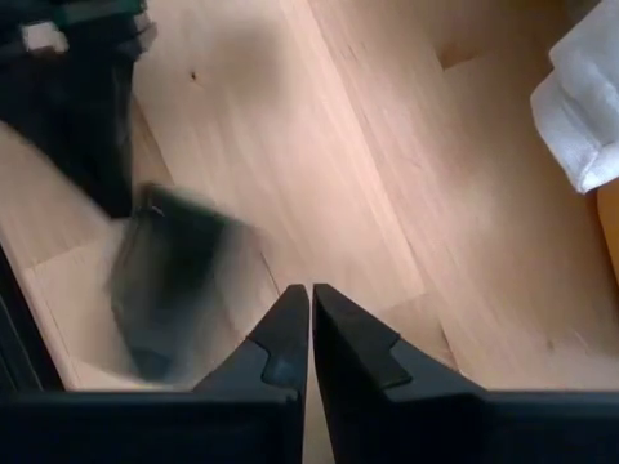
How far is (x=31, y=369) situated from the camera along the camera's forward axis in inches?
7.89

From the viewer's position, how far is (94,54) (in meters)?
0.134

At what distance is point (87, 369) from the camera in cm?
20.8

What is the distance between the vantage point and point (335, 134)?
0.206 meters

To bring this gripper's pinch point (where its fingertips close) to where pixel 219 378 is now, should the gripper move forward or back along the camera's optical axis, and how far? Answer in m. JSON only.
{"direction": "back", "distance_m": 0.050}

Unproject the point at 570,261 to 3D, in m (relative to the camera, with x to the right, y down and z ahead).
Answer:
(0.126, 0.014, 0.214)

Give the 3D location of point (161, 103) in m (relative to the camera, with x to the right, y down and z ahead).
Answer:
(-0.073, -0.064, 0.202)

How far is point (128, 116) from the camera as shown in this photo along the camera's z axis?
0.551ft

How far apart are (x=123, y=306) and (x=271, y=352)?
0.167 meters

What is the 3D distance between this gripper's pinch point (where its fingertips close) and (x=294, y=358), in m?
0.044

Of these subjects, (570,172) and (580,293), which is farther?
(580,293)

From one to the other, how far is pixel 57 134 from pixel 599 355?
263 mm

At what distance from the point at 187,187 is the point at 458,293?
0.472 ft

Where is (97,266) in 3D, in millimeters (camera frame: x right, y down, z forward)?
(-108, 17, 205)

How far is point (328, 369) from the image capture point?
0.095 metres

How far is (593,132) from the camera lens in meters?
0.144

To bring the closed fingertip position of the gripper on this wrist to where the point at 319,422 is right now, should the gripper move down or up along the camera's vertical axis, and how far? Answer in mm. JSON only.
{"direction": "down", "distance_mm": 79}

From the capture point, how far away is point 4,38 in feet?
0.424

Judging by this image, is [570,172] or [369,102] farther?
[369,102]

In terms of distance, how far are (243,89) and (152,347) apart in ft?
0.452

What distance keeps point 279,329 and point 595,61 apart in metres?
0.128

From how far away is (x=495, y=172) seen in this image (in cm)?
21.0

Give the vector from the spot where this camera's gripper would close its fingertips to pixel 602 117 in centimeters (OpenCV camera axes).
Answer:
(9.1, -5.4, 3.0)

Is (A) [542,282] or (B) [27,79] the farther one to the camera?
(A) [542,282]

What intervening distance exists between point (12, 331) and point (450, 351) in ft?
0.725
